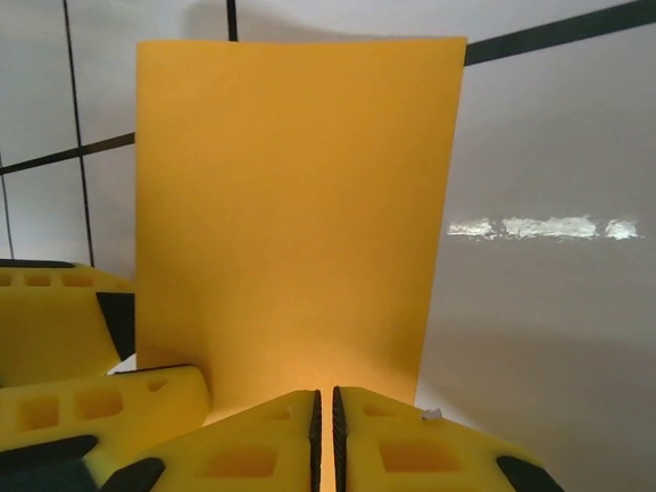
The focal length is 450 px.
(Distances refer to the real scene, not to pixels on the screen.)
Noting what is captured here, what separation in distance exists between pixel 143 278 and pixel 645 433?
124 millimetres

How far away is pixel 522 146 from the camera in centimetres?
8.1

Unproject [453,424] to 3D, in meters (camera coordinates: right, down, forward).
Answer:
(0.020, 0.029, 0.072)

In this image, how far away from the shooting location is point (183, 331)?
129mm

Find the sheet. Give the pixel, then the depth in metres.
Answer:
[295, 196], 0.109 metres

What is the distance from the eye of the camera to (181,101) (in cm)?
11.5

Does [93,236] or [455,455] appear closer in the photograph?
[455,455]

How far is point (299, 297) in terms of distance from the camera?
0.113 m

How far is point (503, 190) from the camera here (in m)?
0.084

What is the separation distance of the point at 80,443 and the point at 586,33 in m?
0.118

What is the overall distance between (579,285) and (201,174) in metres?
0.090

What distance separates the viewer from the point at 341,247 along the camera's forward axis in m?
0.106

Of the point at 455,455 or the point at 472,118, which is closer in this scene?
the point at 455,455

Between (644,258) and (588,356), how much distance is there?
1.9 cm

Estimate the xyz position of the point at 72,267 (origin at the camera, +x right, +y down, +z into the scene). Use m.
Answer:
(-0.091, 0.008, 0.156)

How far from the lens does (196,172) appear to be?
0.118m

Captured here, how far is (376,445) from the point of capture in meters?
0.066

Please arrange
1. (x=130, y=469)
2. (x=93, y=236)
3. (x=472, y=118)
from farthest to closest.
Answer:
(x=93, y=236), (x=472, y=118), (x=130, y=469)
